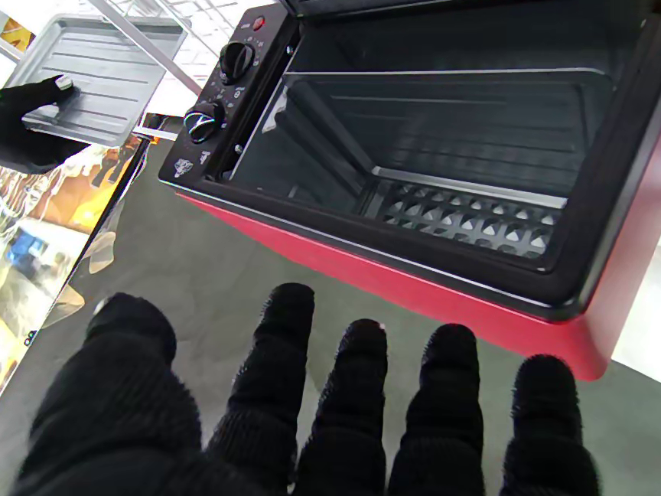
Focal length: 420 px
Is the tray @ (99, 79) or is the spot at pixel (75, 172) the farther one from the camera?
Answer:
spot at pixel (75, 172)
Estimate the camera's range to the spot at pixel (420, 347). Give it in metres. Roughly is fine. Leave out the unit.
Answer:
0.60
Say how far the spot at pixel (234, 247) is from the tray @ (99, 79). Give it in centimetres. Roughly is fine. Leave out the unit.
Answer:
40
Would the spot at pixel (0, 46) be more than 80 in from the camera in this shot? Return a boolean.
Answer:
false
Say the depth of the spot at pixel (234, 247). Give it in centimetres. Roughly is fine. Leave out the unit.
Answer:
82
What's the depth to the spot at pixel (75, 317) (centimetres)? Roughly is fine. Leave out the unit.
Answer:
91
